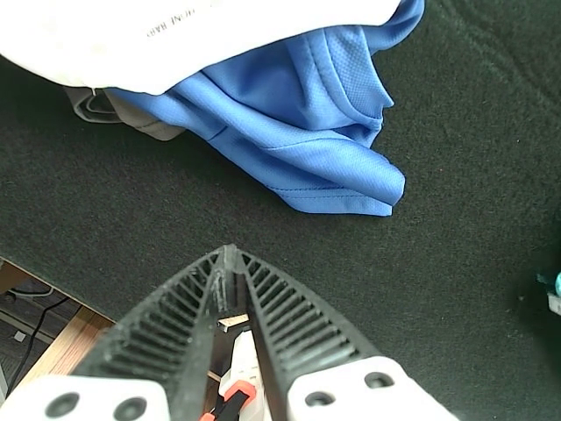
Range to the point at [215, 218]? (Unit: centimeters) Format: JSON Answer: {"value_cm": 27.5}
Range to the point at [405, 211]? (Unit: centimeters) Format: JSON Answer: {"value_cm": 28.8}
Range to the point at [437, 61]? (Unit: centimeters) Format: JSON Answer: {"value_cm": 26.4}
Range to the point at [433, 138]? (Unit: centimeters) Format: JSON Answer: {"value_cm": 27.6}
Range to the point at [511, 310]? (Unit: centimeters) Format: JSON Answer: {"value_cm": 30.0}
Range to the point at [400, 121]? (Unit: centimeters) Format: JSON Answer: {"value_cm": 27.4}
